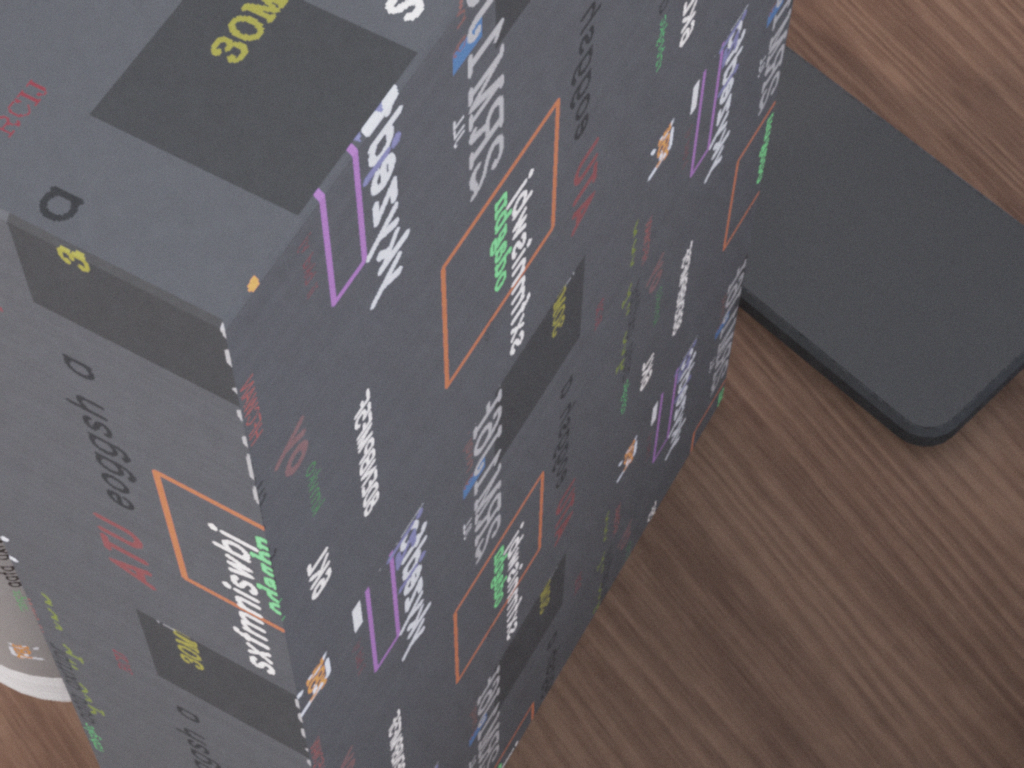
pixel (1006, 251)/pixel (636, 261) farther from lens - pixel (1006, 251)
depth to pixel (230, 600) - 32.7 centimetres
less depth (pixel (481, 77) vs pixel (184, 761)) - pixel (481, 77)
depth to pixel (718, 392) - 58.0 centimetres
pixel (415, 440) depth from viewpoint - 34.4 centimetres
